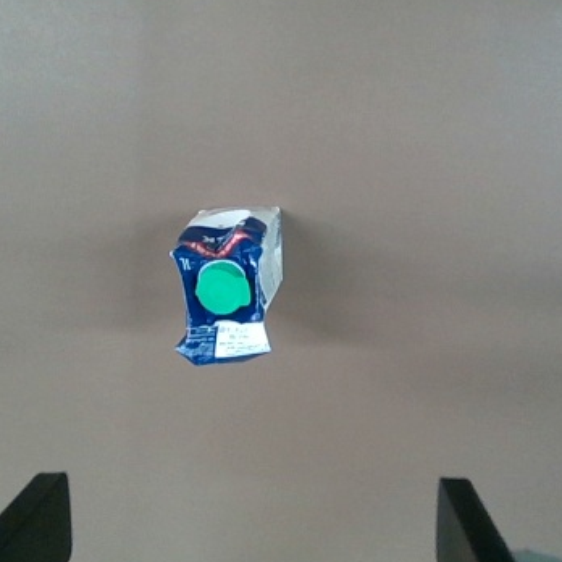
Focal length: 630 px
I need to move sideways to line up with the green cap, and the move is 0.04 meters to the left.
